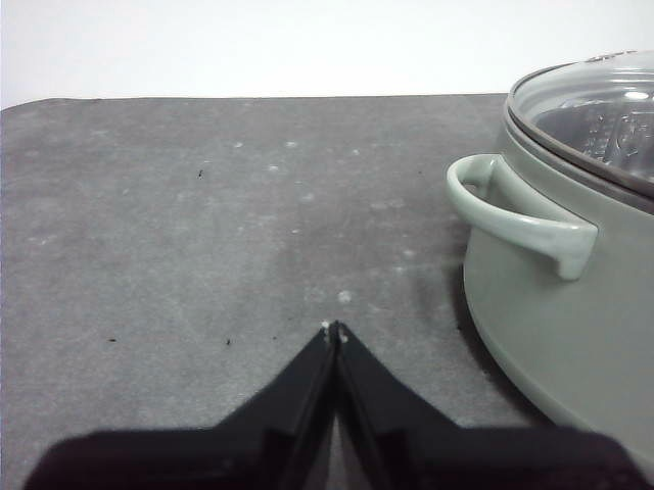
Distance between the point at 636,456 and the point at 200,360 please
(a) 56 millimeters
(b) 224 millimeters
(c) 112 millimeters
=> b
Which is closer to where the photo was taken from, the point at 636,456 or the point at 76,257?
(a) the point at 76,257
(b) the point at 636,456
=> b
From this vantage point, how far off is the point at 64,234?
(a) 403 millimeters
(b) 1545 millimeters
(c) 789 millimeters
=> a
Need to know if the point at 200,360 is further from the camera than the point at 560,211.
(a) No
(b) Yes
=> b
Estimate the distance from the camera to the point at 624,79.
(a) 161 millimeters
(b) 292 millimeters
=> b
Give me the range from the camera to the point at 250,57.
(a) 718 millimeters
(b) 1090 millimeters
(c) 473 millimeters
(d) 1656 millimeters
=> a
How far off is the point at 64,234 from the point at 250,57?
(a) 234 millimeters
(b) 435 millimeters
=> b
